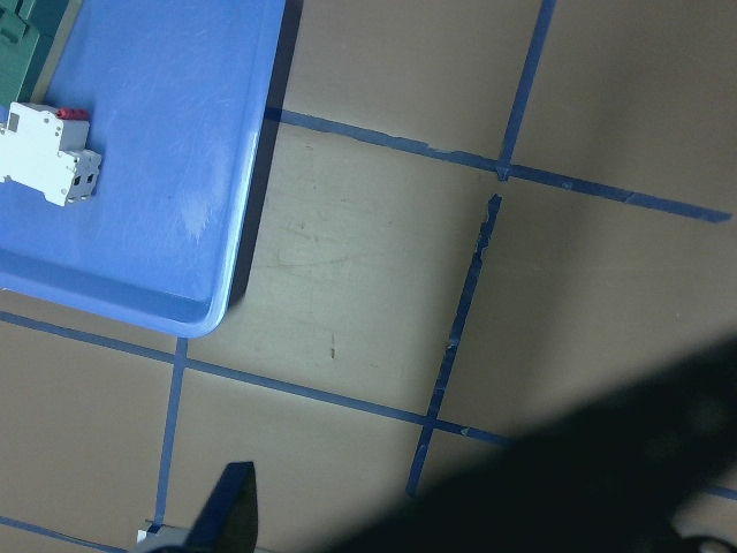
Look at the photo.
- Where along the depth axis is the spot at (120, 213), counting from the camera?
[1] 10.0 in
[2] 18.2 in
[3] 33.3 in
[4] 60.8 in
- [2]
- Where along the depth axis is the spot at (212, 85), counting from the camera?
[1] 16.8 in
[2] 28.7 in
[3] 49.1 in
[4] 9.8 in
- [1]
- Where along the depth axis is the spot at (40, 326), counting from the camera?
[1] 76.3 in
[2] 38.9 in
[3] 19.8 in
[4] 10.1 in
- [3]
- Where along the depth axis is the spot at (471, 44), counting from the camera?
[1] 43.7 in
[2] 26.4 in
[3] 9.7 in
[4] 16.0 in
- [4]
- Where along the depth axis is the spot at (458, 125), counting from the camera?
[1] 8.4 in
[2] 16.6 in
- [2]
